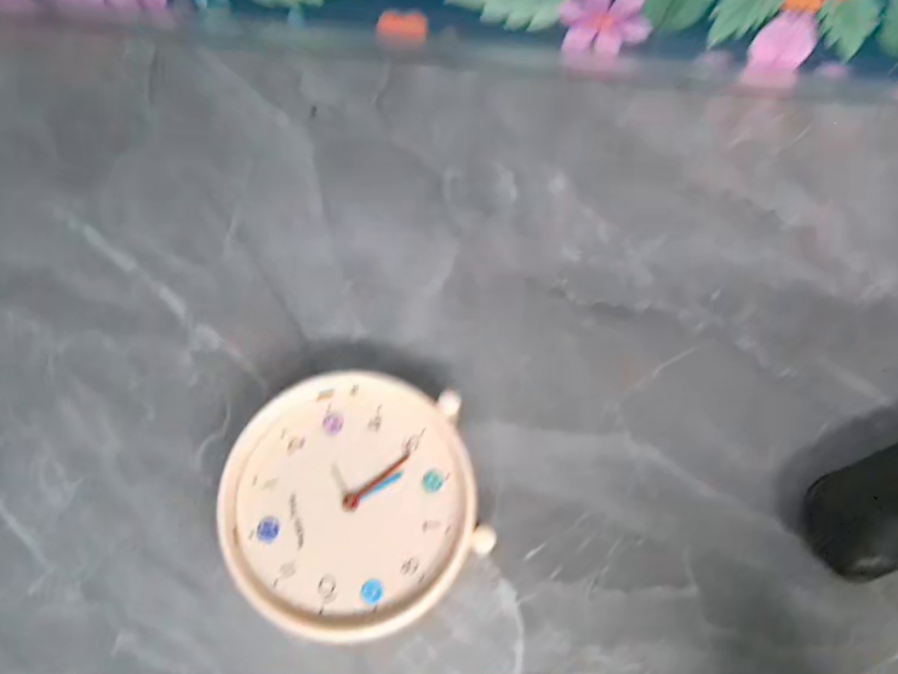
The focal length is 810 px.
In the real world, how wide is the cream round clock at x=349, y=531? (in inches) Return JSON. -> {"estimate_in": 5}
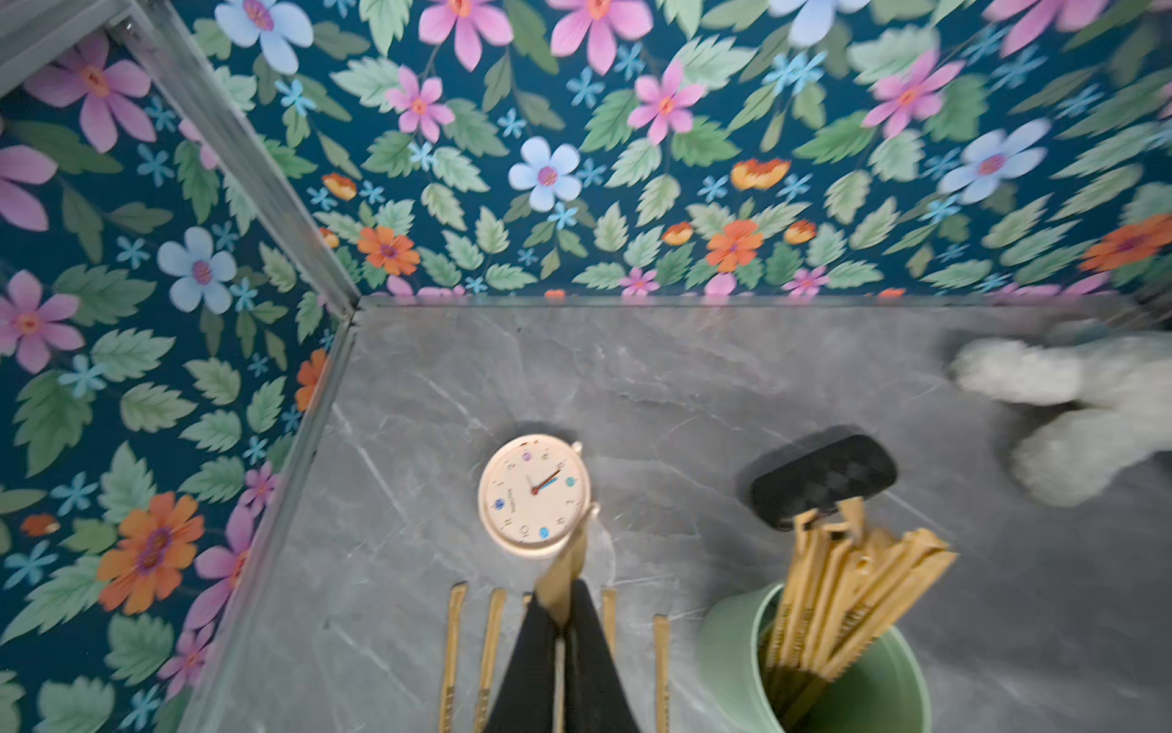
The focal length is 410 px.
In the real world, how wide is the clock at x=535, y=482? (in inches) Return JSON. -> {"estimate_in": 5}
